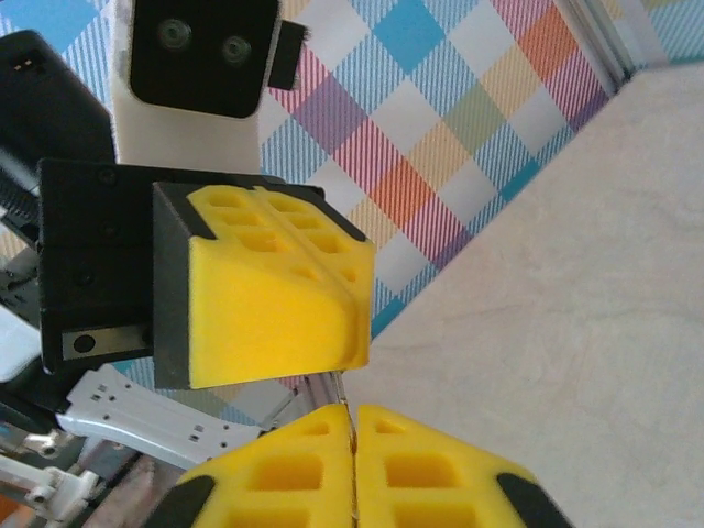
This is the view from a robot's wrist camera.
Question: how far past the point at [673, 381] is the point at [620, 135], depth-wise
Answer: That's about 25.5 cm.

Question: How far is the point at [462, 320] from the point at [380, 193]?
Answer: Estimated: 25.5 cm.

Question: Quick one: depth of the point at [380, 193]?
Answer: Estimated at 72.0 cm.

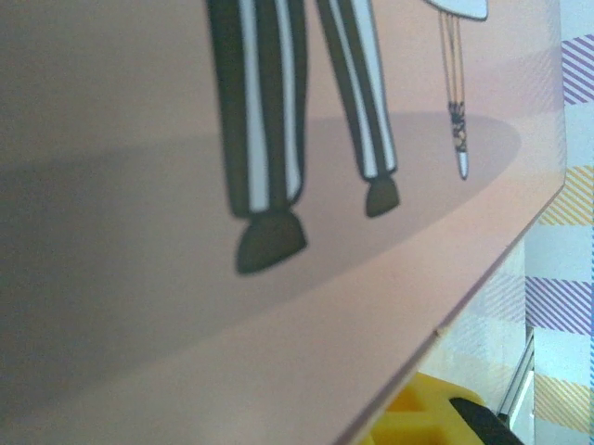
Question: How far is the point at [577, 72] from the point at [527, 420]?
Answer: Estimated: 53.9 cm.

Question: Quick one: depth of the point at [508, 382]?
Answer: Estimated at 47.9 cm.

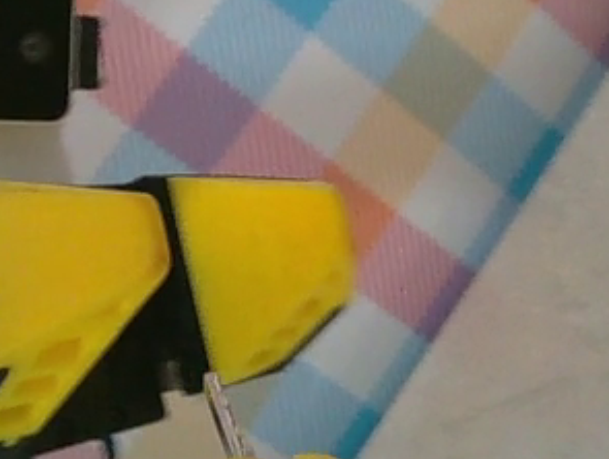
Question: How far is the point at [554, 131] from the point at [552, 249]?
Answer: Estimated: 21.9 cm.

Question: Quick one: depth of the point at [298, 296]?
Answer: Estimated at 19.0 cm.

